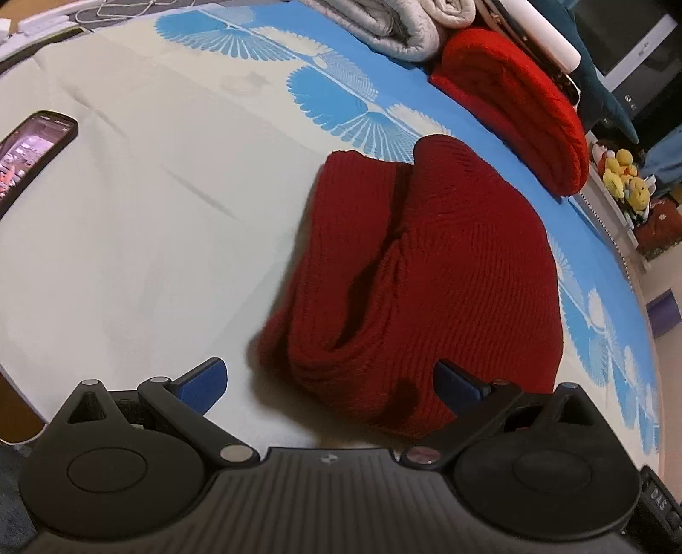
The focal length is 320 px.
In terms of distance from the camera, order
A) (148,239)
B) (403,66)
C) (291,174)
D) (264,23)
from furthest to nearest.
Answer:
(403,66), (264,23), (291,174), (148,239)

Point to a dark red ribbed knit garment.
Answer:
(426, 277)

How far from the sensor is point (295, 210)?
0.266 meters

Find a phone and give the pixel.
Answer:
(30, 154)

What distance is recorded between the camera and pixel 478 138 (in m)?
0.615

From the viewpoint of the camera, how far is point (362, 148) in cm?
35.8

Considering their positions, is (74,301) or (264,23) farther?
(264,23)

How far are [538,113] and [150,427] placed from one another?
91.0 cm

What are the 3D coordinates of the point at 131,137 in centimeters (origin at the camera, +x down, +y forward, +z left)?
(-13.4, 22.1, 18.1)

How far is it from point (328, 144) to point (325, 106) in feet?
0.290

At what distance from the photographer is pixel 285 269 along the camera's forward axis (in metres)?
0.236

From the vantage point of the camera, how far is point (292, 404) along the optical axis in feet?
0.631

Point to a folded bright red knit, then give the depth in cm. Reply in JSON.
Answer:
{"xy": [524, 106], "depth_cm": 59.9}

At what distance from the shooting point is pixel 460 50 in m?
0.570

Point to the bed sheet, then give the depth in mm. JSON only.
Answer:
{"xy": [149, 212], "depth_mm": 203}

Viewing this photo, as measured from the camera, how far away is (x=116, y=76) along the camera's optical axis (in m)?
0.240

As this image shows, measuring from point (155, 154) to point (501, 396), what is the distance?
28.9 centimetres

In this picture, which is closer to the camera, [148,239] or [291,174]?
[148,239]

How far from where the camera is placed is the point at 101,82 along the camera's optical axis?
8.96 inches

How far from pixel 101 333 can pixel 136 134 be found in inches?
7.31

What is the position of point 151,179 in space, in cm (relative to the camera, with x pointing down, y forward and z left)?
(-8.5, 21.5, 14.6)
